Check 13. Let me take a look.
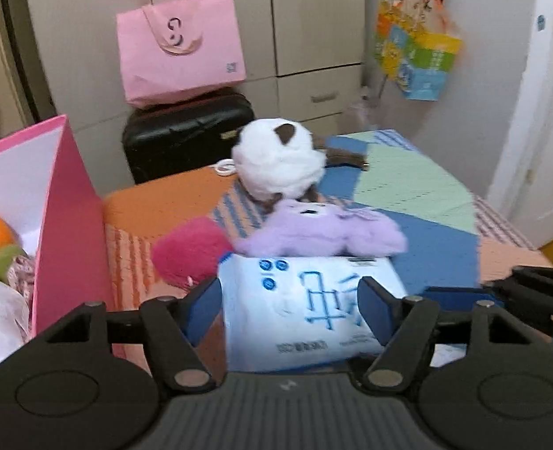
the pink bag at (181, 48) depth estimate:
72.1 cm
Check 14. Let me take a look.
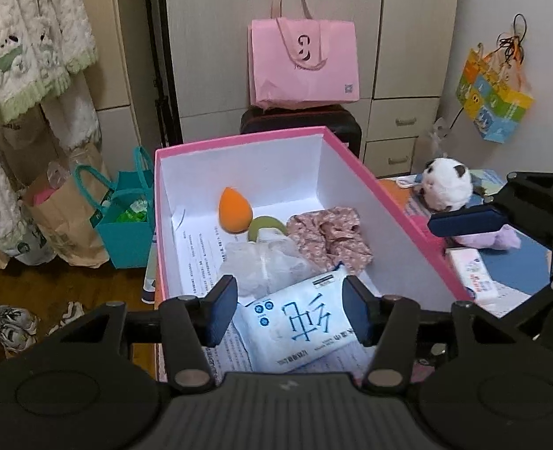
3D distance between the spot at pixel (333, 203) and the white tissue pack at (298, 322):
17.2 cm
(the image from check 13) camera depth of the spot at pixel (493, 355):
6.1 cm
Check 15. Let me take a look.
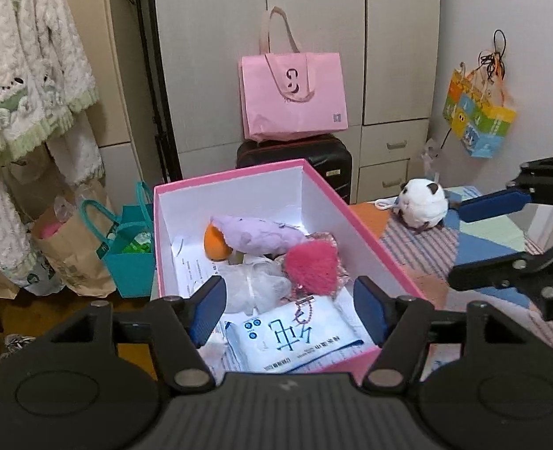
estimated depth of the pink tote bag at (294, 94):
95.0 cm
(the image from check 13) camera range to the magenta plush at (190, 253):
22.0 cm
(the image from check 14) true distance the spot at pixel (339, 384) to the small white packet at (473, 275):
34.4 cm
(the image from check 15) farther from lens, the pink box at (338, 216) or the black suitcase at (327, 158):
The black suitcase
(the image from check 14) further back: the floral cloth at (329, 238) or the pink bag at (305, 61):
The pink bag
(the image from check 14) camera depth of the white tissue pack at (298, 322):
28.9 cm
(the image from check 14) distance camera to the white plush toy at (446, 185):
40.1 cm
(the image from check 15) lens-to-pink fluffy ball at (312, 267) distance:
34.7 cm
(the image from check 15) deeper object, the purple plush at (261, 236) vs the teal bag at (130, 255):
The teal bag
